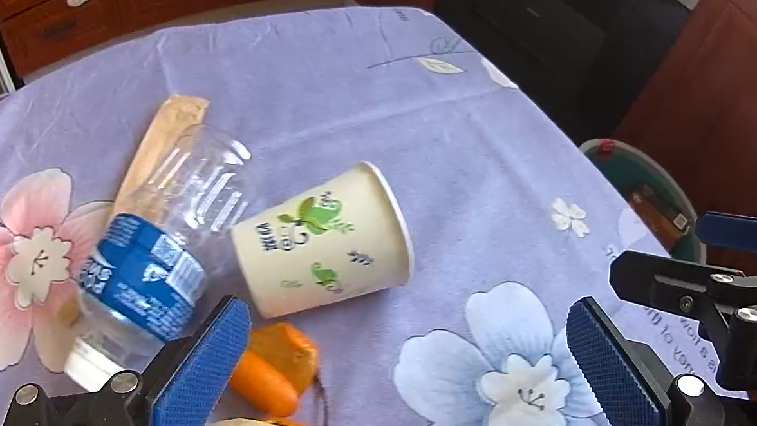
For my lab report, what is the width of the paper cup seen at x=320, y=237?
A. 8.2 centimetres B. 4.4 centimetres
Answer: A
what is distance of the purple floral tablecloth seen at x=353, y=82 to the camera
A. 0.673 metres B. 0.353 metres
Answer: B
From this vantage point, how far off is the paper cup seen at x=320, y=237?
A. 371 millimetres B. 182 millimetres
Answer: B
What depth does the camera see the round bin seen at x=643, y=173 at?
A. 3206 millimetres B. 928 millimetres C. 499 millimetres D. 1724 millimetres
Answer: C
